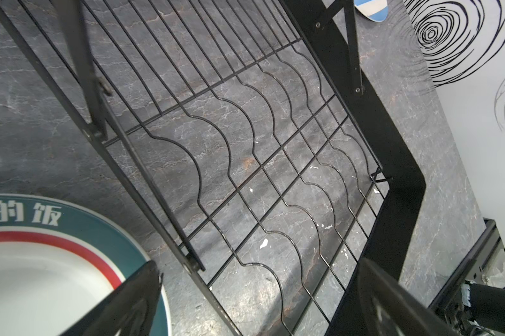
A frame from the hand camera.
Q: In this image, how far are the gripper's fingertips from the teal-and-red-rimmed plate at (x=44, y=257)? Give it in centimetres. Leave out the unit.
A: 14.9
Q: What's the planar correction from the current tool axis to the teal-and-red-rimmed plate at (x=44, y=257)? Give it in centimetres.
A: 14.1 left, 3.5 down
